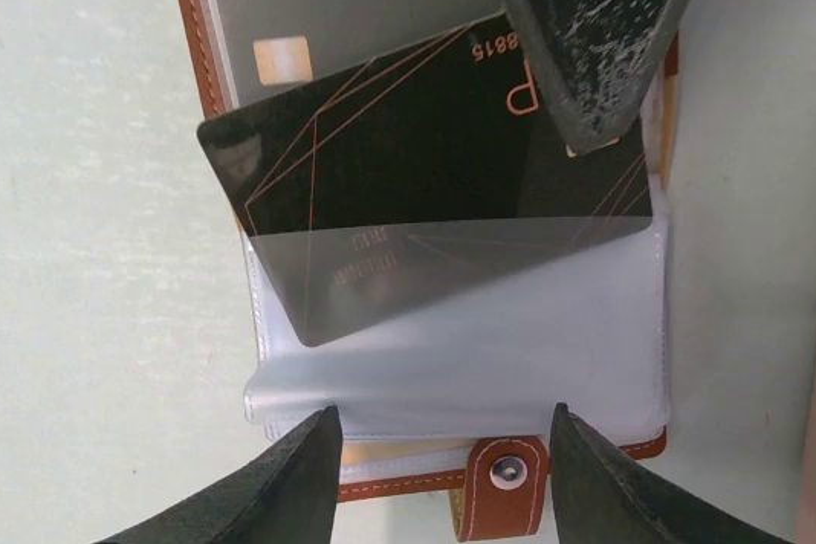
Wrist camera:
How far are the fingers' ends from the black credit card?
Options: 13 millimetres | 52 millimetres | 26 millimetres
52 millimetres
